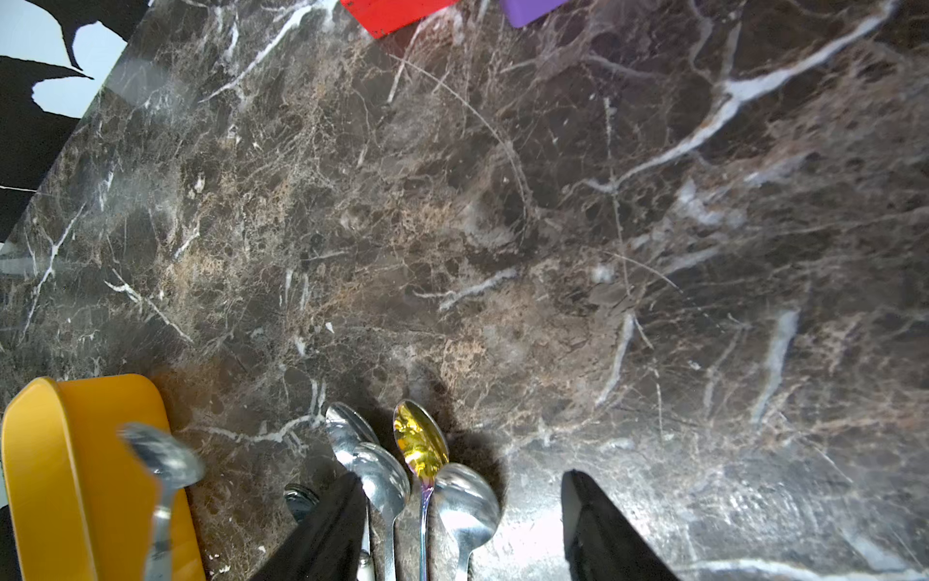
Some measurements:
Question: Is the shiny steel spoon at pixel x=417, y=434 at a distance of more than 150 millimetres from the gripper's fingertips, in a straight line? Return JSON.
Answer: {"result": false}

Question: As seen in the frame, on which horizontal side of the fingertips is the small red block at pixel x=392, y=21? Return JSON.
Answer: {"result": "left"}

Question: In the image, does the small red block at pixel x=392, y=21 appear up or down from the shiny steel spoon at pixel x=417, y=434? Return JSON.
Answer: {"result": "up"}

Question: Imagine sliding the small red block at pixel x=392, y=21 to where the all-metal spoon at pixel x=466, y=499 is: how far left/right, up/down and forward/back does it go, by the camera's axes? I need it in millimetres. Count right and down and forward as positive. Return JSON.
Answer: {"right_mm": 41, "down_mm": 236, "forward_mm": -20}

